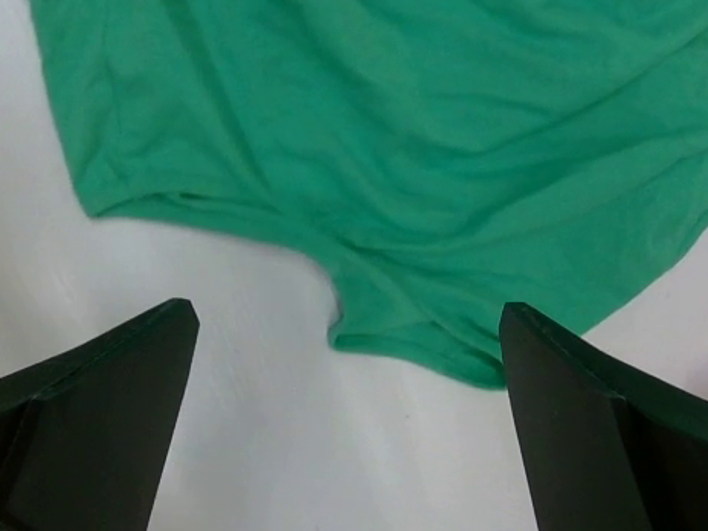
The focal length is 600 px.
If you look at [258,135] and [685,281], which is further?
[685,281]

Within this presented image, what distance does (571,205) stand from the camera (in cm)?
33.5

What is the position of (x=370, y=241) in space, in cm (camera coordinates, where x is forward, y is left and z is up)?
(32.6, -0.9, 1.3)

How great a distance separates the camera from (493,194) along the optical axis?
0.327 meters

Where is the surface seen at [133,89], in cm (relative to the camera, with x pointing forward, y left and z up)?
(27.6, 10.2, 8.2)

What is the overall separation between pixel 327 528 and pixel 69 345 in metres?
0.198

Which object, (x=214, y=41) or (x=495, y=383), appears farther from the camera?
(x=495, y=383)

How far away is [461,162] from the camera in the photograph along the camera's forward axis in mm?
324

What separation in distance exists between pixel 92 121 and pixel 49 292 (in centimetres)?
9.0

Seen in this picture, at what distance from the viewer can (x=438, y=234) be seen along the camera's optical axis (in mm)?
330

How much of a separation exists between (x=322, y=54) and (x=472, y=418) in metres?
0.244

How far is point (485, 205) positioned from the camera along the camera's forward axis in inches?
12.91

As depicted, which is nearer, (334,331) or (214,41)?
(214,41)

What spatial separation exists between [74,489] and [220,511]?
0.992ft

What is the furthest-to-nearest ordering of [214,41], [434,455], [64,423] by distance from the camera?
[434,455] → [214,41] → [64,423]

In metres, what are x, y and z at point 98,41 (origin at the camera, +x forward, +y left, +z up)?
(0.267, 0.115, 0.101)

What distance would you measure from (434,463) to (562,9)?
11.20 inches

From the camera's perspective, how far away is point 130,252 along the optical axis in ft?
1.006

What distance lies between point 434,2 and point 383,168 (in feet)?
0.288

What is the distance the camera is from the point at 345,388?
0.361 metres

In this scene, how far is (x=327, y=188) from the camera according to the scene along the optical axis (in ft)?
1.035

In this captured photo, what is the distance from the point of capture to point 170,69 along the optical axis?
0.277 metres

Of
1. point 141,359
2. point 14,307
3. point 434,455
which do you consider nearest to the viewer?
point 141,359
